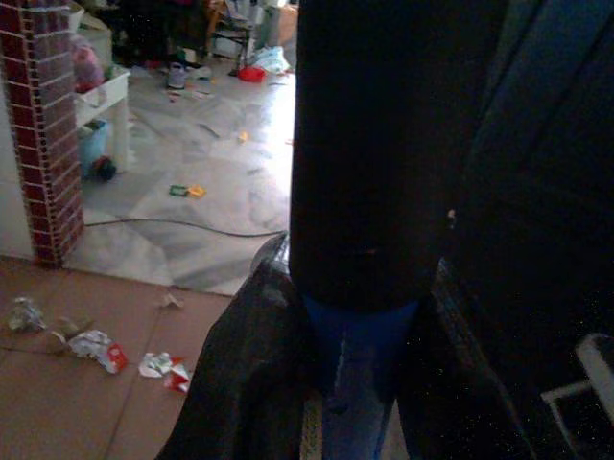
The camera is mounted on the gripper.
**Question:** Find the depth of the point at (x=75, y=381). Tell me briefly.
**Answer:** Depth: 886 millimeters.

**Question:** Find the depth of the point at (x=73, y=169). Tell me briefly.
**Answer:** Depth: 1103 millimeters.

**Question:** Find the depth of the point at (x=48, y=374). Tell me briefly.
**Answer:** Depth: 886 millimeters.

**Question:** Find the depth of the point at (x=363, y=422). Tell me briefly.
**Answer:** Depth: 78 millimeters.

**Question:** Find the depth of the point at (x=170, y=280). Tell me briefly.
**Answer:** Depth: 1203 millimeters.

